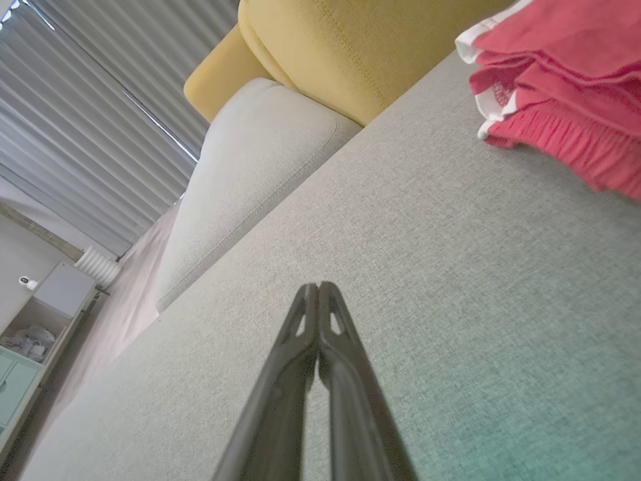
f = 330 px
depth from camera for the cabinet near (0, 381) 1.82 m
What depth would a depth sensor at the camera report for the surface at (163, 447)? 0.23 m
From the camera, how far is the surface at (53, 381)? 2.25 m
What's the camera depth reading for the surface at (225, 39)? 2.47 m
How far off is the surface at (225, 39) from the cabinet near (0, 381)? 2.70 m
Where along the depth axis is the surface at (43, 24), counting from the camera? 2.84 m
